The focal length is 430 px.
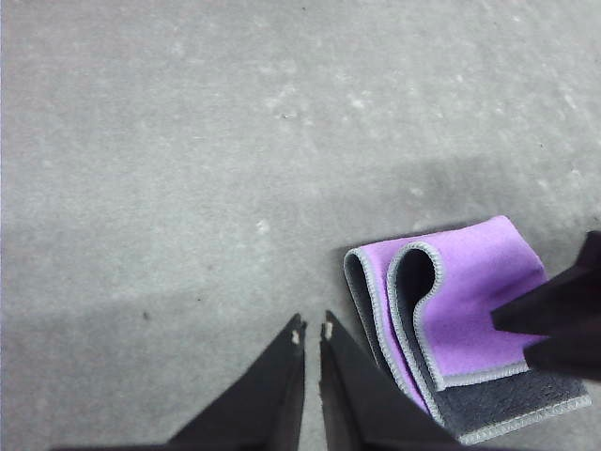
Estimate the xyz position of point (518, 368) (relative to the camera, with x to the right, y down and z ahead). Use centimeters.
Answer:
(12.0, 8.4, 25.0)

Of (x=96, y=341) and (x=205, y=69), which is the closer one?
(x=96, y=341)

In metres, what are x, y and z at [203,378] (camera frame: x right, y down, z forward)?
(-0.057, 0.080, 0.222)

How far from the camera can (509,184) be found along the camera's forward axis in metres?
0.36

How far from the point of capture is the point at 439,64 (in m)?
0.41

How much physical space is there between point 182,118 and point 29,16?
13.1 cm

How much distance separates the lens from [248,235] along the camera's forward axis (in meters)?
0.27

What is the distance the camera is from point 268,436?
7.0 centimetres

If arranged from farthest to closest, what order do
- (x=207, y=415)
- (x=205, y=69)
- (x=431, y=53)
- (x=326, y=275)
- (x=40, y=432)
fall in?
(x=431, y=53) → (x=205, y=69) → (x=326, y=275) → (x=40, y=432) → (x=207, y=415)

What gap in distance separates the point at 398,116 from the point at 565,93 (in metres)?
0.22

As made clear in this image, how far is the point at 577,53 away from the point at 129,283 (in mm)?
547

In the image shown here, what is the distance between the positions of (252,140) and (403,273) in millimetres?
142

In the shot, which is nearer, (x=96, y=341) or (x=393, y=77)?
(x=96, y=341)

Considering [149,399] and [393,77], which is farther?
[393,77]

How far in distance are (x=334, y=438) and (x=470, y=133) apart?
339mm

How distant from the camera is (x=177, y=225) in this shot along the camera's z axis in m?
0.26

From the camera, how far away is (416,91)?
384 mm

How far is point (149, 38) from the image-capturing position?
1.055 feet

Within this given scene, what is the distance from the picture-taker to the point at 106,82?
0.29 metres

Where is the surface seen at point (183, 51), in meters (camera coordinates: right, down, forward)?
(-0.098, -0.132, 0.325)

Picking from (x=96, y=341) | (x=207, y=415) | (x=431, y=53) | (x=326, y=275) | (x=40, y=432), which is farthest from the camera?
(x=431, y=53)

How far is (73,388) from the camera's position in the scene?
8.02 inches

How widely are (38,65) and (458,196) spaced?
1.024 ft
